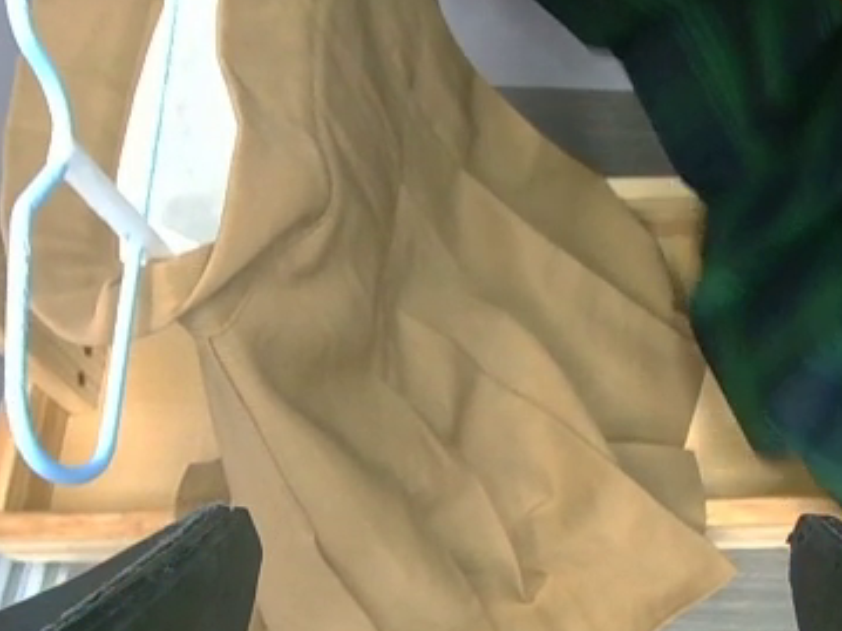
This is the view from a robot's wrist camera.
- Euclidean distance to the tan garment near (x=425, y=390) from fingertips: 27.6cm
